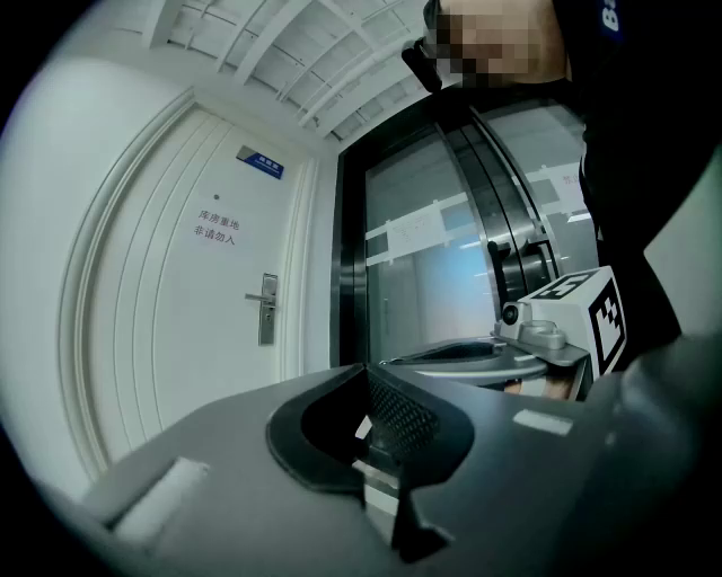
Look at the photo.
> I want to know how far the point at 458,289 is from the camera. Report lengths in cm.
~68.1 centimeters.
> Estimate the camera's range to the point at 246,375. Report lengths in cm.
~59.0 centimeters.
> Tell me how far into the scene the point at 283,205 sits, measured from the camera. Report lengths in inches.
~34.1 inches.
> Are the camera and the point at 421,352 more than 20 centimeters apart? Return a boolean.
False
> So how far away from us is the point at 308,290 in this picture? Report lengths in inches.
~34.7 inches.
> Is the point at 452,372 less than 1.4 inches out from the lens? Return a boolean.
False
